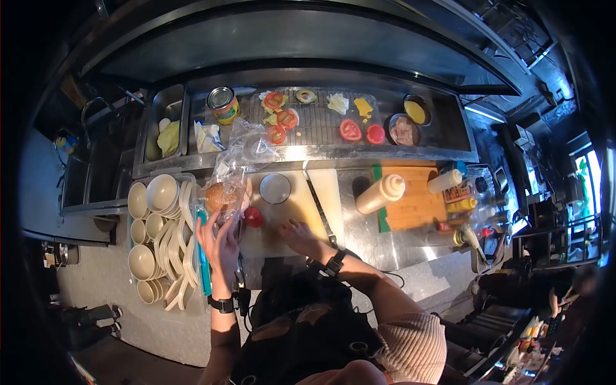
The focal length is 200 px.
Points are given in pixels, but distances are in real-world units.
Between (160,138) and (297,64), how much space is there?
571 millimetres

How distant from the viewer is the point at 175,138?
527 millimetres

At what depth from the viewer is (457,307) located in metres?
1.309

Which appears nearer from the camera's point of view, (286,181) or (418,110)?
(286,181)

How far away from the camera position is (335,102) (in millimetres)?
632

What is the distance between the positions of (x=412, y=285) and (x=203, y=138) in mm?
1681

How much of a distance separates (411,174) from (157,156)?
0.977m

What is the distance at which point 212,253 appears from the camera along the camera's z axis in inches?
13.16

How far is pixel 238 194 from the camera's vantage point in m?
0.518

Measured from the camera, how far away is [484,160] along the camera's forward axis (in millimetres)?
842

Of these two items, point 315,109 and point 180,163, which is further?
point 315,109

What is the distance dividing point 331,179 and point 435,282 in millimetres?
1475

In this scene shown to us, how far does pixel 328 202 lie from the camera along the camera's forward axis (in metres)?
0.645

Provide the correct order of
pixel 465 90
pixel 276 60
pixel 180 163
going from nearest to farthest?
pixel 180 163 → pixel 276 60 → pixel 465 90

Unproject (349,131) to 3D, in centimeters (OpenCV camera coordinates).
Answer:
(11.1, -21.0, 61.8)

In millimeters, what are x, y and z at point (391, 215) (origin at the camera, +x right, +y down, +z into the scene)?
(266, 69, 652)

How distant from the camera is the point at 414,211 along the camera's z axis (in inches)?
26.24

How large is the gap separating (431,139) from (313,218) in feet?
2.122

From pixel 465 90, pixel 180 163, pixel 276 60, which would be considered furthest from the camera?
pixel 465 90

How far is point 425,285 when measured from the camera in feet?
4.426

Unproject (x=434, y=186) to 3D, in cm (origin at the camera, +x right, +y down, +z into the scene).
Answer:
(49.1, -3.8, 70.6)

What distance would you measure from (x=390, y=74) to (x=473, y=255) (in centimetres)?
85.9
